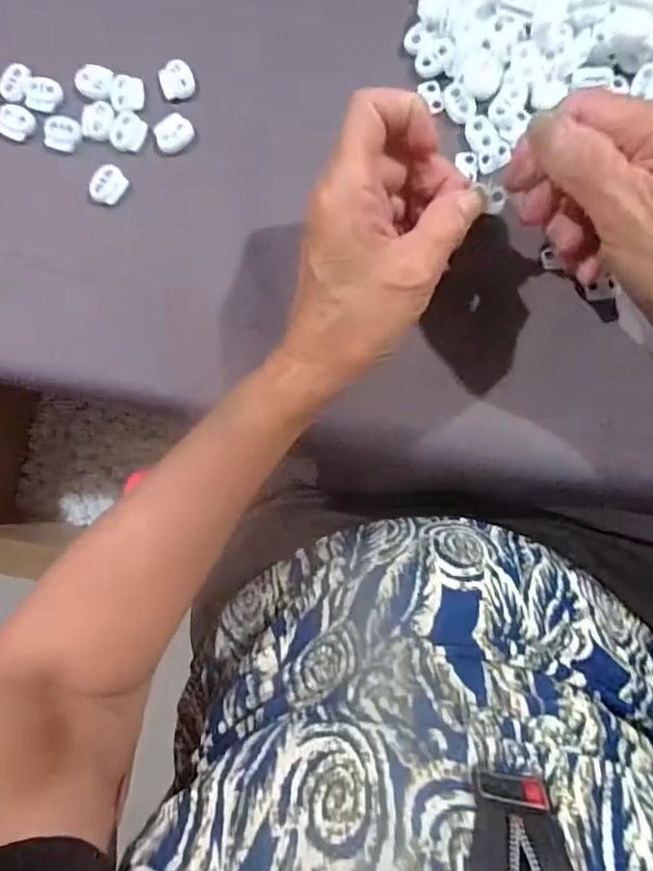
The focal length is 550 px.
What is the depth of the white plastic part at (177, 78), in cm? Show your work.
Opposite edges: (176, 58), (176, 102)
Actual size ~ 2.6 cm
Apparent size = 102 - 58 = 44 px
Depth = focal length * actual size / apparent size = 550 * 2.6 / 44 = 32.5 cm
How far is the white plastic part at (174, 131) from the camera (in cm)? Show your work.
Opposite edges: (157, 147), (190, 121)
Actual size ~ 2.5 cm
Apparent size = sqrt((190 - 157)**2 + (147 - 121)**2) = 42 px
Depth = focal length * actual size / apparent size = 550 * 2.5 / 42 = 32.7 cm
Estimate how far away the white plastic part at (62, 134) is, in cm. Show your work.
Opposite edges: (43, 134), (81, 134)
Actual size ~ 2.3 cm
Apparent size = 81 - 43 = 38 px
Depth = focal length * actual size / apparent size = 550 * 2.3 / 38 = 33.3 cm
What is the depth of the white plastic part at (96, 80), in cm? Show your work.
Opposite edges: (73, 80), (112, 80)
Actual size ~ 2.3 cm
Apparent size = 112 - 73 = 39 px
Depth = focal length * actual size / apparent size = 550 * 2.3 / 39 = 32.4 cm
